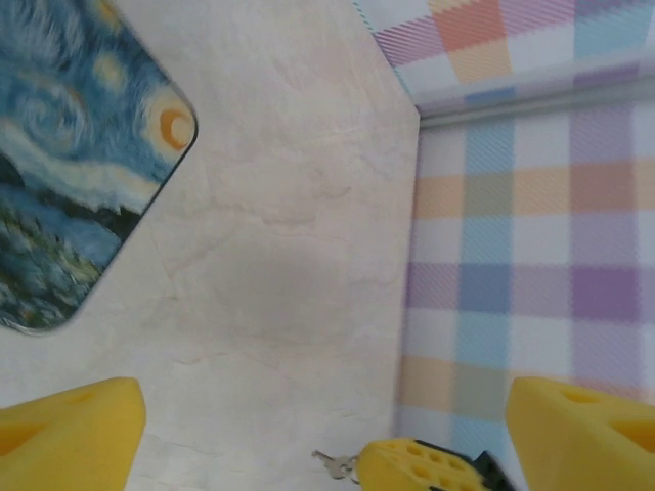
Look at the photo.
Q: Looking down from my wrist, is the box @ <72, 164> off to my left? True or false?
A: true
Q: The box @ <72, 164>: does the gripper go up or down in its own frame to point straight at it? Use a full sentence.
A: In the tool frame, pointing straight at the box @ <72, 164> requires the gripper to move up.
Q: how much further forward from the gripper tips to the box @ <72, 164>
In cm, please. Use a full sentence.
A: Only counting the approach direction, the box @ <72, 164> is forward of the fingertip plane by 8.7cm.
